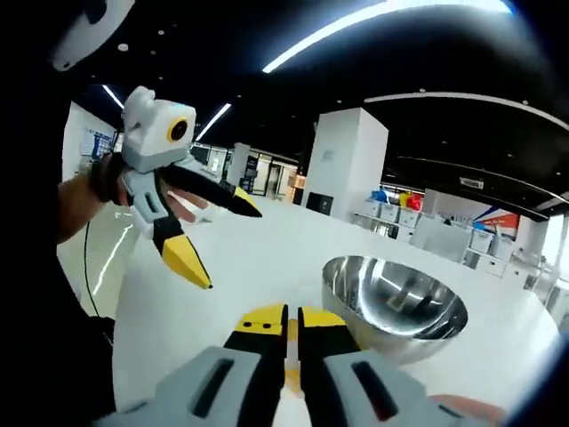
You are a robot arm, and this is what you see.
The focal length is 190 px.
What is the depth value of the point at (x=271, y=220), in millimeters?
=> About 859mm.
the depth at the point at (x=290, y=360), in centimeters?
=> About 15.6cm.
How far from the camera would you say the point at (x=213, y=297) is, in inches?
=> About 9.3in.
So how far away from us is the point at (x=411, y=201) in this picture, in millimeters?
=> About 2018mm.
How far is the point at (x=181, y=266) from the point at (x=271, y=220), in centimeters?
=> About 73.8cm.
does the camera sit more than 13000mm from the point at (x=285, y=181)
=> No.
